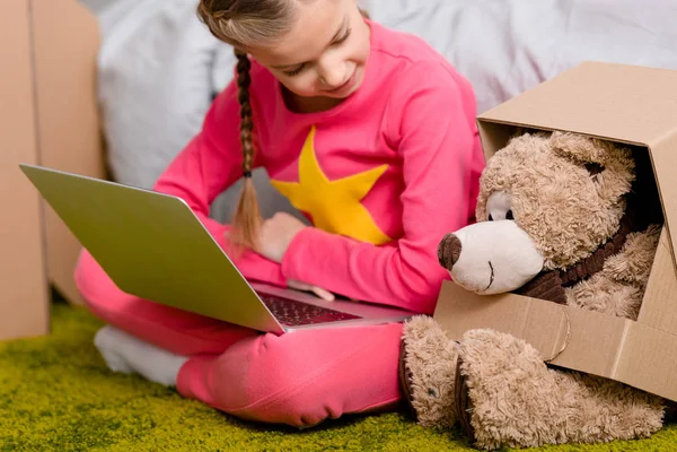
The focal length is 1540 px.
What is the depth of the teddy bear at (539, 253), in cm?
145.4
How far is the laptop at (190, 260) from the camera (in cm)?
155.6
